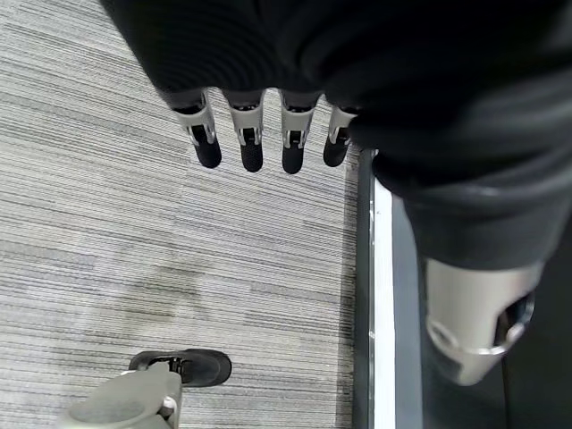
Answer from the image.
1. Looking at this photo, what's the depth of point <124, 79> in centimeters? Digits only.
65.3
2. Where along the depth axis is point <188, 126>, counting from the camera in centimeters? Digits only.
14.0
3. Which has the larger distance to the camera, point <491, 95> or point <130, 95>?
point <130, 95>
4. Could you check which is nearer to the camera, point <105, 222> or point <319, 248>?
point <105, 222>
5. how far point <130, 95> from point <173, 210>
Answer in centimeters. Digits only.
29.4
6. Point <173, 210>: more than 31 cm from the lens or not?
yes
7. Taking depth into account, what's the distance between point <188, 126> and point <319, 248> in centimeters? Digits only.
60.2
